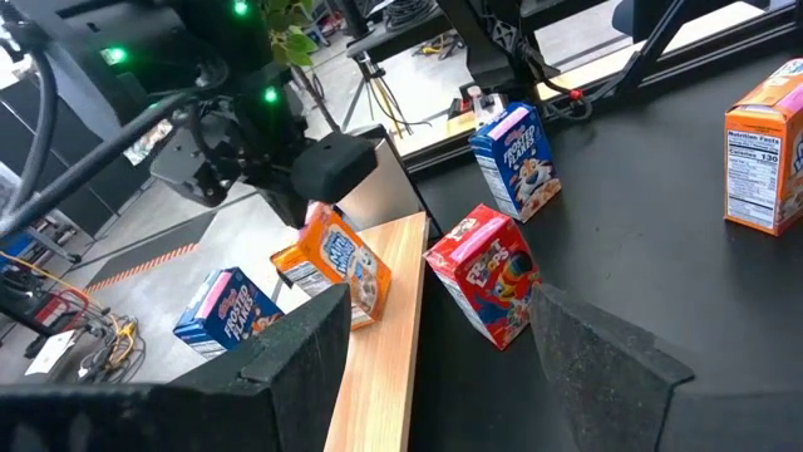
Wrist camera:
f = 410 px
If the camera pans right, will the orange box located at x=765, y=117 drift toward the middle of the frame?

yes

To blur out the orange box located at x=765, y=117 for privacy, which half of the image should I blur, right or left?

right

